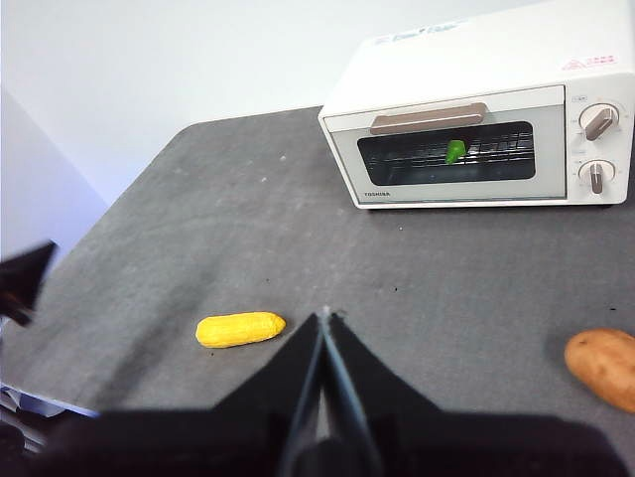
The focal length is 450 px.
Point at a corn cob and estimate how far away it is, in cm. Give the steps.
Location: (239, 329)
Edge pixels: (194, 334), (285, 324)
Span in pixels = √((285 − 194)² + (334 − 324)²) = 92 px
Actual span ≈ 13.1 cm
Depth = focal length × actual span / span in pixels = 450 × 13.1 / 92 = 64.1 cm
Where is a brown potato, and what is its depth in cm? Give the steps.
Location: (604, 369)
Edge pixels: (599, 328), (599, 397)
Span in pixels = 397 − 328 = 69 px
Actual span ≈ 6.4 cm
Depth = focal length × actual span / span in pixels = 450 × 6.4 / 69 = 41.7 cm
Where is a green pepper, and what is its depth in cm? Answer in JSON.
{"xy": [455, 151], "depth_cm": 58.3}
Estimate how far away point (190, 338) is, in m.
0.680
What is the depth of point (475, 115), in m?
0.506
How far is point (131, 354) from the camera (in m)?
0.700
